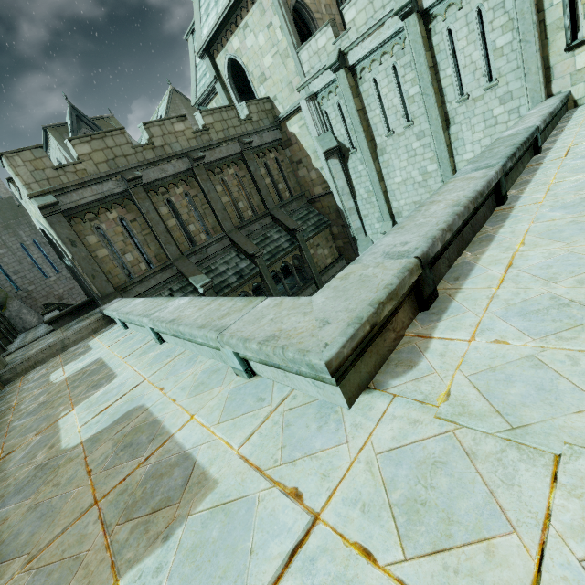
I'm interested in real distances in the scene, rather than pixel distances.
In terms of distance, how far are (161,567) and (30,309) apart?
31510 millimetres

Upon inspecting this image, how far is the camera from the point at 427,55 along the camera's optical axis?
1129 centimetres

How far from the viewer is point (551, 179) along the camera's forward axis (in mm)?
4805

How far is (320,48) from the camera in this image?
13.9 m

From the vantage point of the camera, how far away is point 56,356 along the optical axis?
29.8ft

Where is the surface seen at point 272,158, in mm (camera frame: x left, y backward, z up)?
(1177, -17516, 8019)

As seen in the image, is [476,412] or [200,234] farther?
[200,234]

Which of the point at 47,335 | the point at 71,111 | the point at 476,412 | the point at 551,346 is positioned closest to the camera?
the point at 476,412

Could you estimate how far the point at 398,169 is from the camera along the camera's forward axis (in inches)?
570

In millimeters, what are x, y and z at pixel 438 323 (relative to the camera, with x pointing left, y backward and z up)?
(-1355, -2719, -285)

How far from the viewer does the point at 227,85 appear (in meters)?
18.7

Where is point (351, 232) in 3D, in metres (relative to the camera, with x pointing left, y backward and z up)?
(-3.53, -17.50, 3.58)

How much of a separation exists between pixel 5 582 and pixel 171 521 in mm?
1384

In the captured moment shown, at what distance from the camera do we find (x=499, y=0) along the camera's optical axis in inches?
379

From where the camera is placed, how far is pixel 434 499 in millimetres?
1499

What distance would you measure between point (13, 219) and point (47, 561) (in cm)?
3361

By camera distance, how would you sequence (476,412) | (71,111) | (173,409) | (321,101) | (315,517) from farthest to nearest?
(71,111) → (321,101) → (173,409) → (476,412) → (315,517)

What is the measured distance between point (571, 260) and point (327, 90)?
51.4ft

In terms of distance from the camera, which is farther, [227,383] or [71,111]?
[71,111]

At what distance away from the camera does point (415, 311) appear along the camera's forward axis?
2.95 meters

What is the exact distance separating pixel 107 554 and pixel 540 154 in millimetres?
9270

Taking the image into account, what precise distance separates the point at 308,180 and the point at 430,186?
747 centimetres
